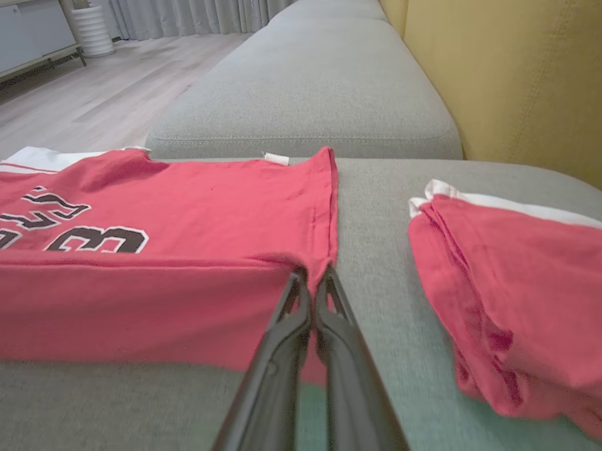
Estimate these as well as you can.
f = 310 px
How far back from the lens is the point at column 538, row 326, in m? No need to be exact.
0.13 m
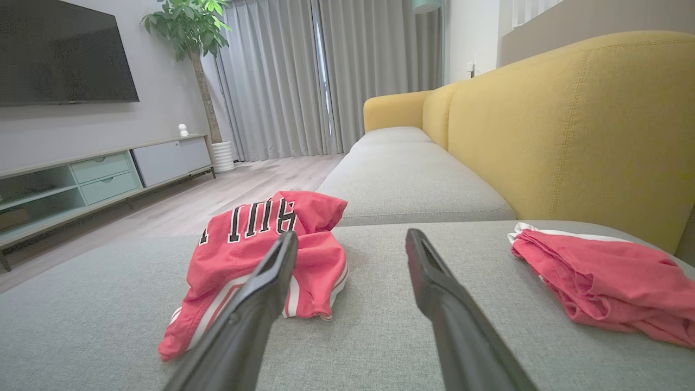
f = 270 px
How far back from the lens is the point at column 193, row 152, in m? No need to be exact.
2.69 m
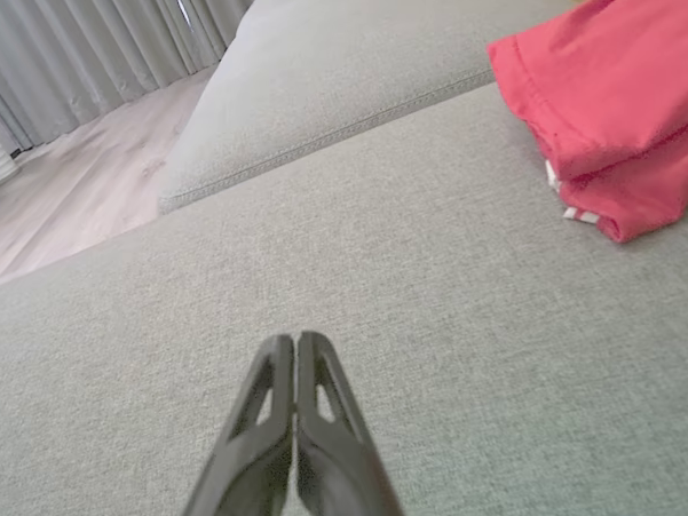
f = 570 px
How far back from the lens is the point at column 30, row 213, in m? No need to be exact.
2.25 m
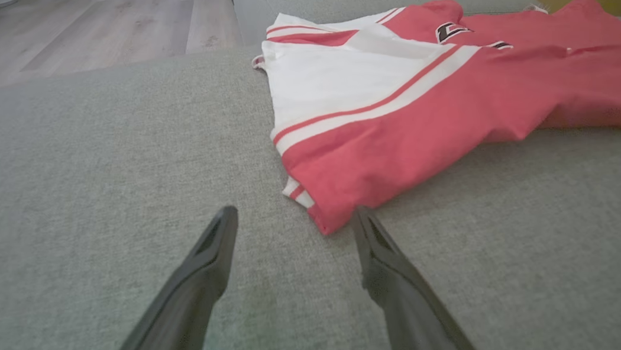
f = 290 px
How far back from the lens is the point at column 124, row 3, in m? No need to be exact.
1.87 m
